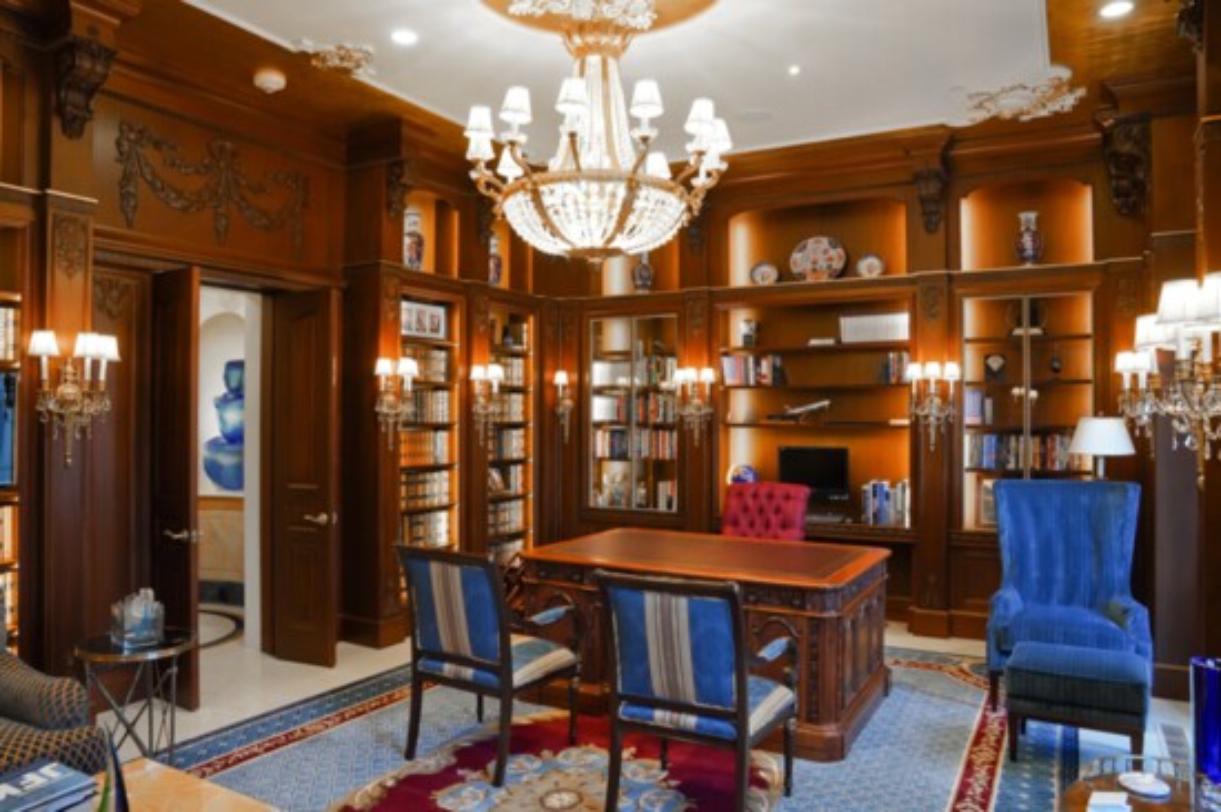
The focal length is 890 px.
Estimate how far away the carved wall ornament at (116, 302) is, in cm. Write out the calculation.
Endpoints: (112, 277), (112, 322)
Physical size ≈ 23.8 cm
Apparent size = 322 - 277 = 45 px
Distance from the camera = focal length × physical size / apparent size = 890 × 23.8 / 45 = 470.7 cm
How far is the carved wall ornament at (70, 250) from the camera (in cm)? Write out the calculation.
Endpoints: (70, 215), (70, 277)
Physical size ≈ 28.0 cm
Apparent size = 277 - 215 = 62 px
Distance from the camera = focal length × physical size / apparent size = 890 × 28.0 / 62 = 401.9 cm
